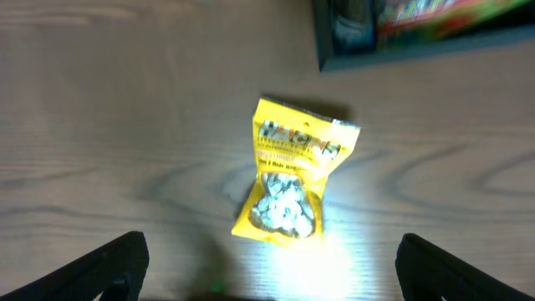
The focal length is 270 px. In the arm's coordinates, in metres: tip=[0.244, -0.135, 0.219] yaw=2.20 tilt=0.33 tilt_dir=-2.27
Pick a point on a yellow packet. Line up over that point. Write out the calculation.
Yellow packet: pixel (305, 141)
Going straight down, the gripper lands at: (283, 160)
Offset right in the image ≈ 0.023 m
Offset up in the image ≈ 0.018 m
Image right, in the arm's axes = (cos(yaw), sin(yaw)) = (cos(2.20), sin(2.20)) = (-0.589, 0.808)
Image up, in the arm's axes = (-sin(yaw), cos(yaw)) = (-0.808, -0.589)
Move = offset right × image right + offset up × image up = 0.023 × (-0.589, 0.808) + 0.018 × (-0.808, -0.589) = (-0.028, 0.008) m
New position = tip + move = (0.244, -0.135) + (-0.028, 0.008) = (0.216, -0.127) m
Length of the move = √((-0.028)² + 0.008²) = 0.029 m
Lined up to begin with (within 0.02 m)? 0.029 ≥ 0.02, so no
